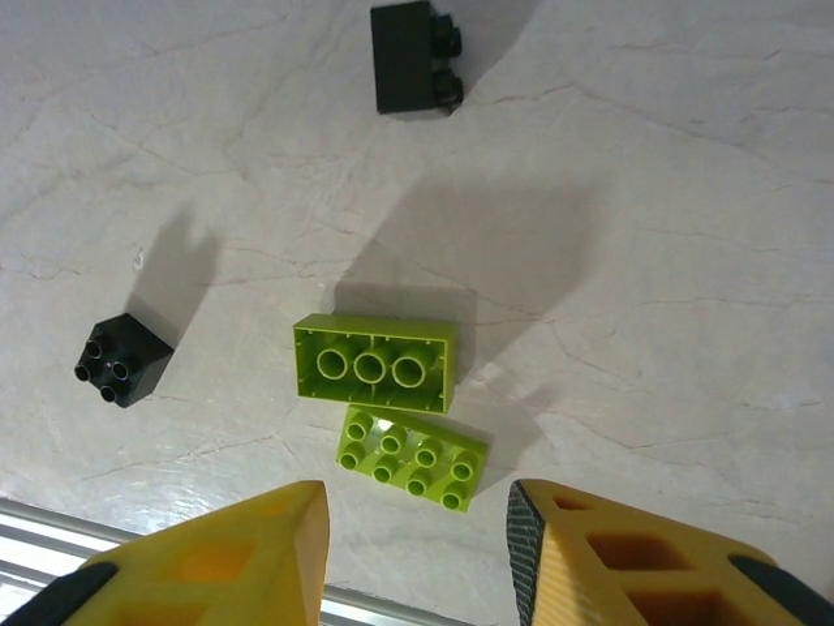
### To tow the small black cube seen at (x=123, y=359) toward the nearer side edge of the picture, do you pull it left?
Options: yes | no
yes

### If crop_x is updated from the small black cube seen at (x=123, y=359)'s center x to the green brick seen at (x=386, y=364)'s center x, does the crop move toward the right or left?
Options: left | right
right

